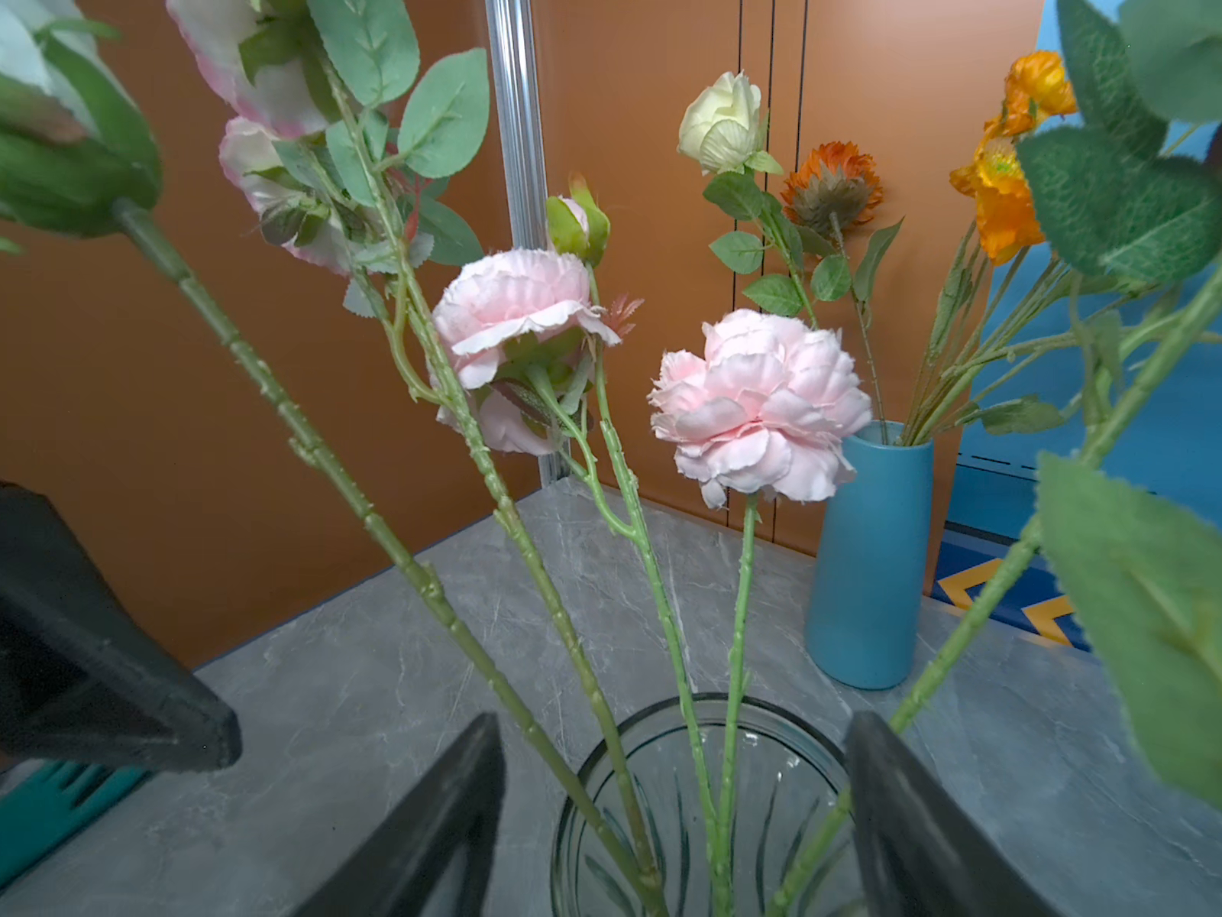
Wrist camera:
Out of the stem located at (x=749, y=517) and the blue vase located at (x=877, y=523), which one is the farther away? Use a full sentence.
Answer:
In this photo, of the stem located at (x=749, y=517) and the blue vase located at (x=877, y=523), the more distant one is the blue vase.
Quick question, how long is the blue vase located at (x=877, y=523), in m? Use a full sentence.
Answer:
End to end, the blue vase located at (x=877, y=523) spans about 0.211 m.
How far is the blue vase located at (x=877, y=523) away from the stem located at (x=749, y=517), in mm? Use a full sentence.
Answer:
In the real scene, the blue vase located at (x=877, y=523) and the stem located at (x=749, y=517) are separated by 267 mm, point to point.
